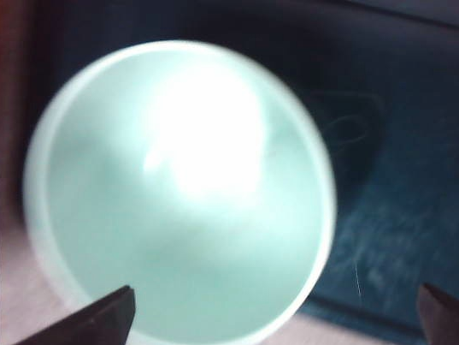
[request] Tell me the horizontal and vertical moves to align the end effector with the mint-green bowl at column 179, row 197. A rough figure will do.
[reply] 5 centimeters to the left, 0 centimeters up
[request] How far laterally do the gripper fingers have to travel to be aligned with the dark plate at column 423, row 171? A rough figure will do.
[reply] 7 centimeters to the right
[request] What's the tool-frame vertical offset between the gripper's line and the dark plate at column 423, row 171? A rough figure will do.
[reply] 2 centimeters up
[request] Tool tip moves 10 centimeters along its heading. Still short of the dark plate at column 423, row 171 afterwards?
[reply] No
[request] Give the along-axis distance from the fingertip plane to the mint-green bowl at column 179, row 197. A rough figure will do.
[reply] ~9 centimeters
